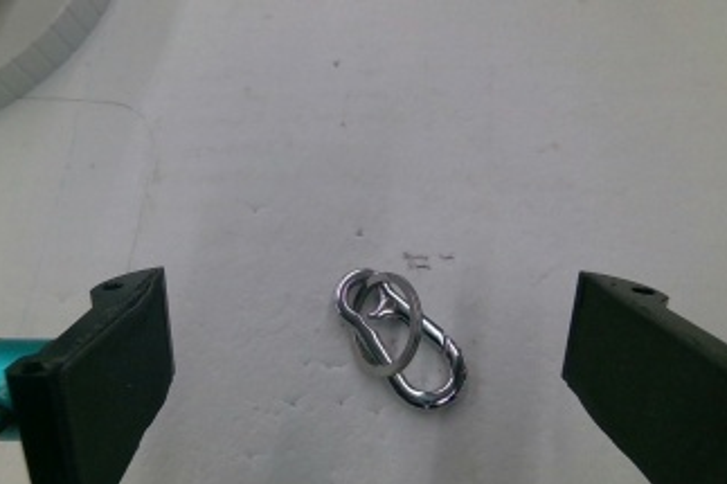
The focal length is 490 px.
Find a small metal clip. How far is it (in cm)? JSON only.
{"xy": [397, 307], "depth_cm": 15.3}
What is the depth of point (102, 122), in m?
0.194
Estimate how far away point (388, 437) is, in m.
0.145
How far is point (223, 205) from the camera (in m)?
0.175
